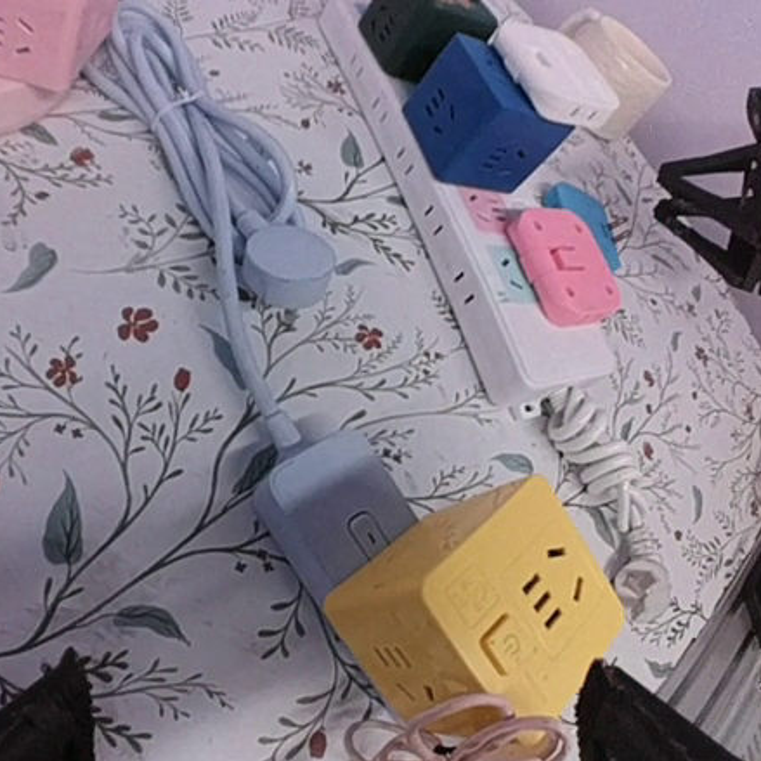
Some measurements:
### Swiping on a touchscreen showing this image from the grey-blue plug at pixel (330, 512) straight over to the coil at pixel (200, 155), would the swipe go left or right?
left

### If the grey-blue plug at pixel (330, 512) were knocked directly away from the yellow cube socket at pixel (487, 605), would it slide toward the left or right edge of the picture?
left

### If the photo were rotated 90 degrees counterclockwise, would the yellow cube socket at pixel (487, 605) appear below or above the coil at pixel (200, 155)?
above

### Moving straight at a fixed speed, which of the coil at pixel (200, 155) or the yellow cube socket at pixel (487, 605) would take the camera more seconds to touch?
the coil

### Comparing closeness to the camera, which of these claims is a mistake: the coil at pixel (200, 155) is nearer or the yellow cube socket at pixel (487, 605) is nearer?
the coil is nearer

